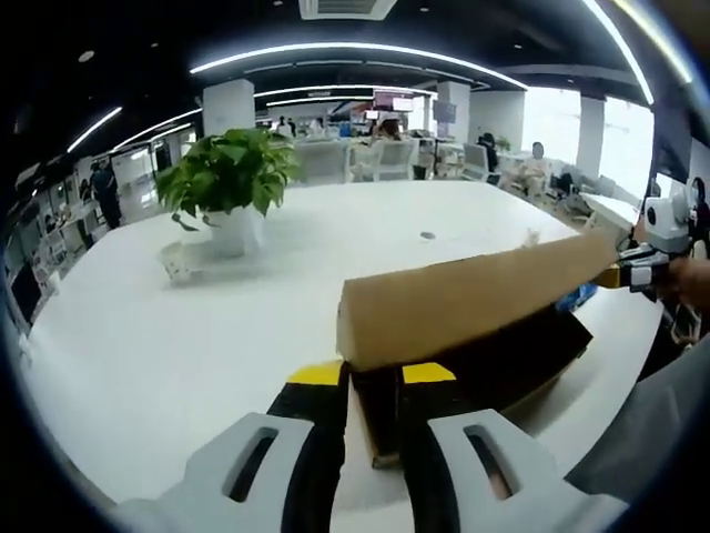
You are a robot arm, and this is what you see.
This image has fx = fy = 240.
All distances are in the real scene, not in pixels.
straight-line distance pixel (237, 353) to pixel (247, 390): 6.8 centimetres.
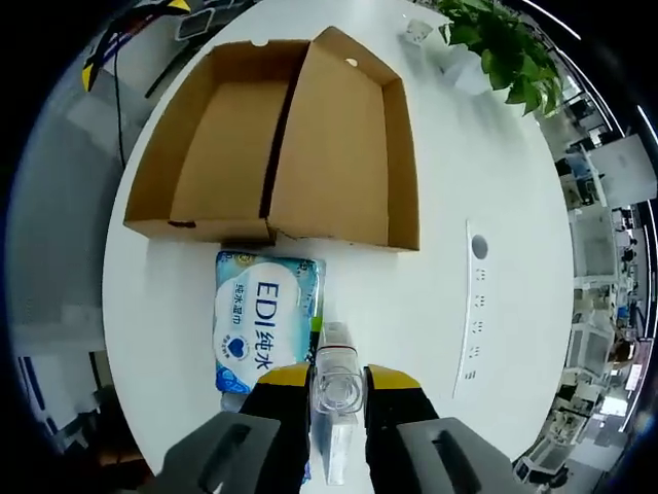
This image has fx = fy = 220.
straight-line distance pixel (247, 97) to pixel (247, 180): 16.1 centimetres.
